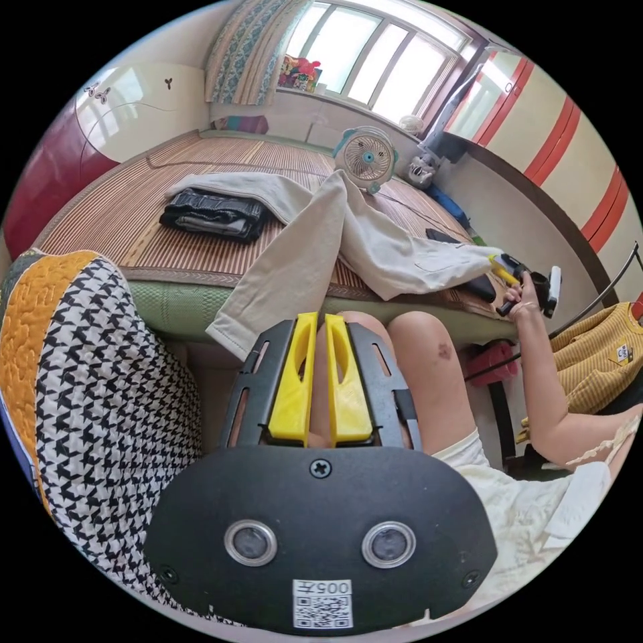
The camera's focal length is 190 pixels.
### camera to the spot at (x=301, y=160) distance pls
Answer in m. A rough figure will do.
About 0.86 metres.

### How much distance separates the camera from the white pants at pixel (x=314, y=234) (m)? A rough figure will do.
About 0.37 metres.

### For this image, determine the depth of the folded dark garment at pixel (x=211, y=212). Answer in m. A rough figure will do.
About 0.33 metres.

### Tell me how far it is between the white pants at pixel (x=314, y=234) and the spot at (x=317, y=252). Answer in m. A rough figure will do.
About 0.04 metres.

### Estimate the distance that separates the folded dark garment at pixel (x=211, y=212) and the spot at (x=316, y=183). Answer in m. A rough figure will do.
About 0.56 metres.

